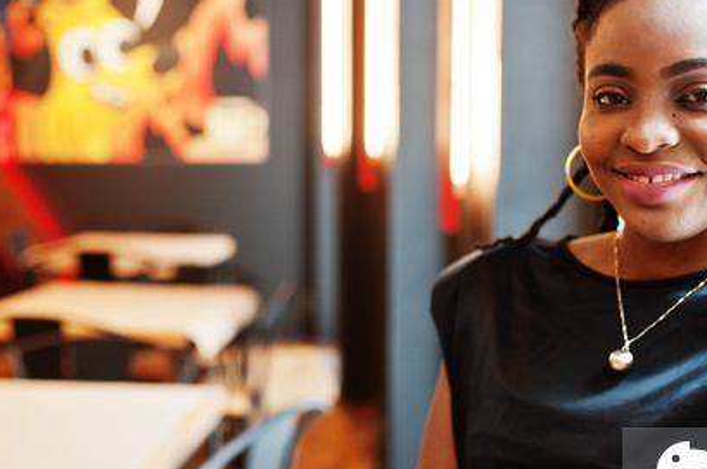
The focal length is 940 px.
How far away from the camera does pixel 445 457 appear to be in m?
1.12

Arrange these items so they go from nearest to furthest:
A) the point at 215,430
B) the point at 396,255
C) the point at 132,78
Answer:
the point at 215,430 → the point at 396,255 → the point at 132,78

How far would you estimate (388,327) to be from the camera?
132 inches

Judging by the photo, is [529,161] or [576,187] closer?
[576,187]

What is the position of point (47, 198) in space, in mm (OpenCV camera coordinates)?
(-1940, -230, 5954)

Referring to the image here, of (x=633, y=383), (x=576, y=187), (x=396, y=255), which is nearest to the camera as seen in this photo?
(x=633, y=383)

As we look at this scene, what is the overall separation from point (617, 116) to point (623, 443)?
12.5 inches

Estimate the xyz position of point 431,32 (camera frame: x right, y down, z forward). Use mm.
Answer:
(278, -722, 3349)

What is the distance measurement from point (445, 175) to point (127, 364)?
145cm

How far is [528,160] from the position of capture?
2305mm

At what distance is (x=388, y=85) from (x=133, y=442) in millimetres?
2123

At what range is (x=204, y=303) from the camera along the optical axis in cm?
348

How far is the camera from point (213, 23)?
5919 millimetres

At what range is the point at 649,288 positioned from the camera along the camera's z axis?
973 mm

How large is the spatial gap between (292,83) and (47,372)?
336 cm

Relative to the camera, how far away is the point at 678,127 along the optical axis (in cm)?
89

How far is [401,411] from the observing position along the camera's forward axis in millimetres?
3328

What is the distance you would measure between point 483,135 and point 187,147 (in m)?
3.69

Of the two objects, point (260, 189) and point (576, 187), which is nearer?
point (576, 187)

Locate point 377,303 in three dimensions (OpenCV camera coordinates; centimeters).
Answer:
(10, 30, 405)

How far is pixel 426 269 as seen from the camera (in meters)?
3.33

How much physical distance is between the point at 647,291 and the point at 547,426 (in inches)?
6.9

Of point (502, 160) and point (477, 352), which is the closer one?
point (477, 352)
